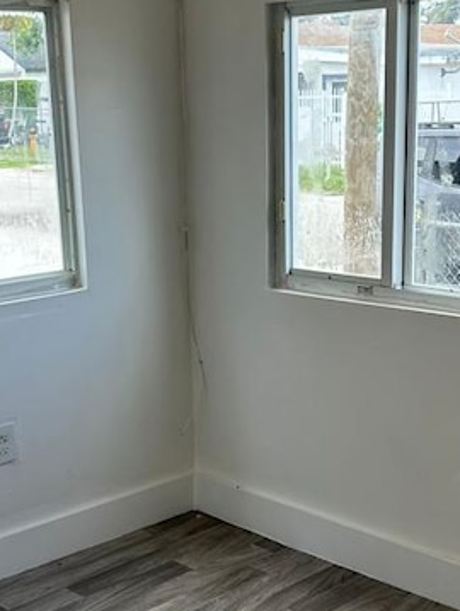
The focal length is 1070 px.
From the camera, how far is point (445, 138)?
301 cm

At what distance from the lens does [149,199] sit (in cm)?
365

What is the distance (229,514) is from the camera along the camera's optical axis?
3.82 meters

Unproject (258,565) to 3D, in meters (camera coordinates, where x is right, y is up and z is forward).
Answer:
(0.09, -0.85, 3.46)

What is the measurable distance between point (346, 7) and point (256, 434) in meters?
1.44

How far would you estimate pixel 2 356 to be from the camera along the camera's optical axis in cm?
331

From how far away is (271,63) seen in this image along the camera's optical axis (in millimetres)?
3384

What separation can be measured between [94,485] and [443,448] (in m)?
1.23

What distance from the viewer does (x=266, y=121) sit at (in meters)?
3.41

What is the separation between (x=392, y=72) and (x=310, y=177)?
46 cm

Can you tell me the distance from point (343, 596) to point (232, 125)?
154 centimetres

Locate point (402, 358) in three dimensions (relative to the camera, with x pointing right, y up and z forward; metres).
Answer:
(0.51, -0.16, 3.15)

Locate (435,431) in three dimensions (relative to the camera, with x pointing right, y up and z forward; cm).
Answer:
(60, -37, 311)

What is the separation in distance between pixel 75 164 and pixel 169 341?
739 millimetres

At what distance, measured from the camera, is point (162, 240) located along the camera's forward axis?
372 cm

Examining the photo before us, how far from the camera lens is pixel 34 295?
11.1 ft

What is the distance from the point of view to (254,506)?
12.2 ft

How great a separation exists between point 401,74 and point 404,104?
9cm
